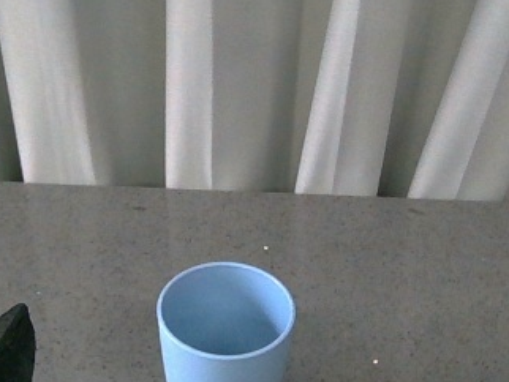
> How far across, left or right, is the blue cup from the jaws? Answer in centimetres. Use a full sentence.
The off-center distance of the blue cup from the gripper centerline is 1.1 cm to the left.
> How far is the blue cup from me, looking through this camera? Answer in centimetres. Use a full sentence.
Looking through the camera, the blue cup is about 40.1 cm away.
